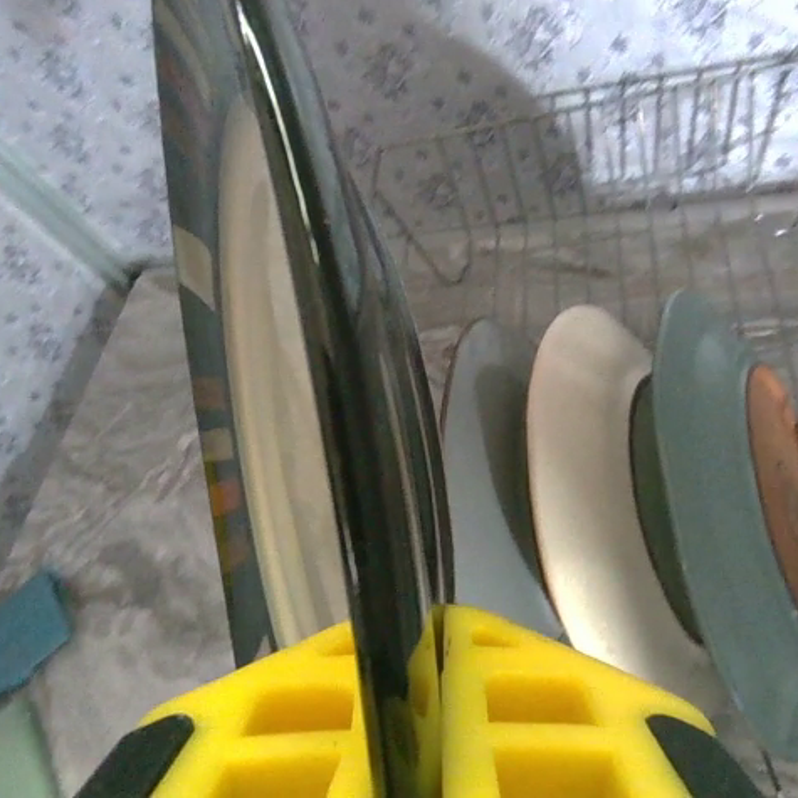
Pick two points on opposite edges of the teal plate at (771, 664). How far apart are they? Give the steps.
Physical size ≈ 20.2 cm
Edges: (677, 292), (793, 760)
Size in pixels = √((793 - 677)² + (760 - 292)²) = 482 px
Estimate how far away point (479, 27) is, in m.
0.47
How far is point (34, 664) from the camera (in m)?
0.54
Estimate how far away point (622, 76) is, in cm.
48.7
